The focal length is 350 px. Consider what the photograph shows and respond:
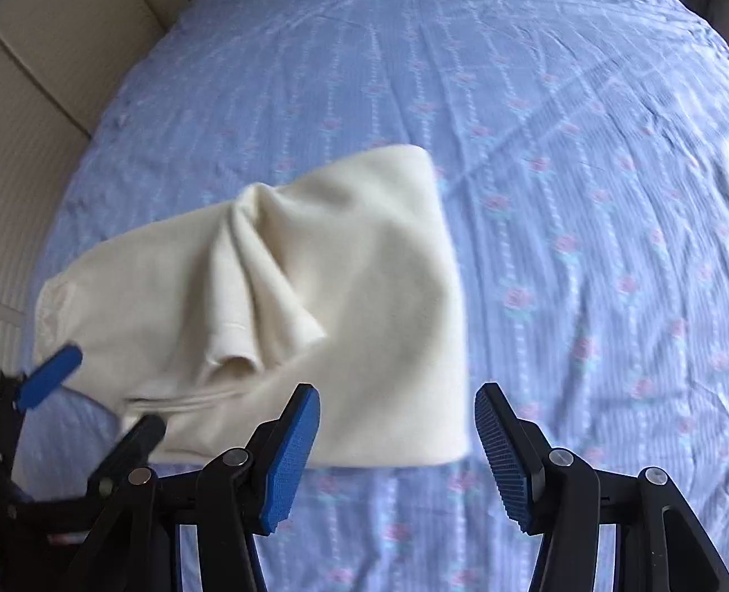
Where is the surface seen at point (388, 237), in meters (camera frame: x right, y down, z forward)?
(0.018, -0.044, 0.258)

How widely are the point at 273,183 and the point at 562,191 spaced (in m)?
0.284

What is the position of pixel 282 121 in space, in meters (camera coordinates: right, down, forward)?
(-0.104, -0.211, 0.375)

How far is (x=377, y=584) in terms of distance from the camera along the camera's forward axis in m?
0.200

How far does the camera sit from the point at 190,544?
0.240m

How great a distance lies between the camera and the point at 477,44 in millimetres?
347

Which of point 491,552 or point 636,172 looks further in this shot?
point 636,172

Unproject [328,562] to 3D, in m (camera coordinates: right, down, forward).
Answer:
(-0.035, 0.212, 0.215)

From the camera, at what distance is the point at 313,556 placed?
21.9 centimetres

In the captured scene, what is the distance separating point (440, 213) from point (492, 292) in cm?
7.3

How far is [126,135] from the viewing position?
529 millimetres

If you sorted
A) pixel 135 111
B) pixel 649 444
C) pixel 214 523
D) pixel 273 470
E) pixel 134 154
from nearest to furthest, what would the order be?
pixel 214 523 → pixel 273 470 → pixel 649 444 → pixel 134 154 → pixel 135 111

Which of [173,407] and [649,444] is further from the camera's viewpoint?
[173,407]

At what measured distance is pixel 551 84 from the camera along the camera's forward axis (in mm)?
300

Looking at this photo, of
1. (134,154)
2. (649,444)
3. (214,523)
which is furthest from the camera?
(134,154)

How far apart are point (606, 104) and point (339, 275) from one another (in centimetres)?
35.4

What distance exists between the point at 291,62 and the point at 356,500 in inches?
21.64

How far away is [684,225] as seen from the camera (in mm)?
215

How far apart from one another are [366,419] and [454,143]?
257mm

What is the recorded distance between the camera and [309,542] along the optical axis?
0.735 feet

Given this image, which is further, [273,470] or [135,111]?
[135,111]

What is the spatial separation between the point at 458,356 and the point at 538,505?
0.539 feet

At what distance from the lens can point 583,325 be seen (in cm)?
22.2
